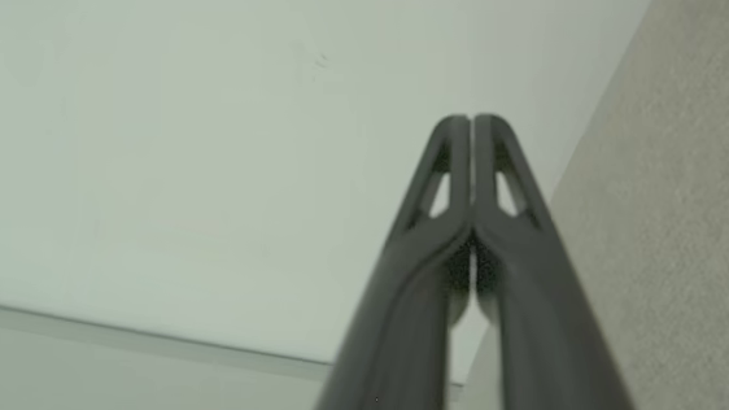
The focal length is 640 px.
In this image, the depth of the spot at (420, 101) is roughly 74.7cm.
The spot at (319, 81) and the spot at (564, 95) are 28.9cm apart.
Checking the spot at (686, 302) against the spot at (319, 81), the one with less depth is the spot at (686, 302).
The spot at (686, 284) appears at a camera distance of 28.1cm.
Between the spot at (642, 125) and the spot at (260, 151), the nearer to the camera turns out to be the spot at (642, 125).
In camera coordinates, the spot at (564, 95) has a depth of 70.3cm.
